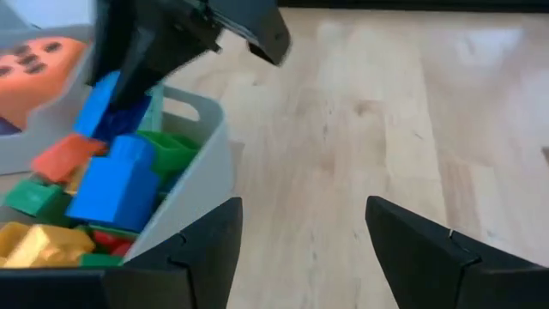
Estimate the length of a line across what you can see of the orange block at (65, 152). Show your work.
Actual size ≈ 2.3 cm
Edges: (57, 143), (77, 167)
Size in pixels = sqrt((77 - 57)^2 + (167 - 143)^2) = 31 px
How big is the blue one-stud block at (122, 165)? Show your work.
Actual size ≈ 5.8 cm
Edges: (106, 224), (131, 134)
Size in pixels = sqrt((131 - 106)^2 + (224 - 134)^2) = 93 px
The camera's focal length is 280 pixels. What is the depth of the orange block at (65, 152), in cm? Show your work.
Depth = focal length * actual size / size in pixels = 280 * 2.3 / 31 = 20.8 cm
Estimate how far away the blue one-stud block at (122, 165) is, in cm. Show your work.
Depth = focal length * actual size / size in pixels = 280 * 5.8 / 93 = 17.5 cm
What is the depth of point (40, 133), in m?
0.24
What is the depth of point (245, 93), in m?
0.34
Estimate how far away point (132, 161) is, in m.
0.17
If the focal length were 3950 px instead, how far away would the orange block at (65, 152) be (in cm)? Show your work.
Depth = focal length * actual size / size in pixels = 3950 * 2.3 / 31 = 293.1 cm
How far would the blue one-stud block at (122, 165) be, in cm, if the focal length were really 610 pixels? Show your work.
Depth = focal length * actual size / size in pixels = 610 * 5.8 / 93 = 38.0 cm
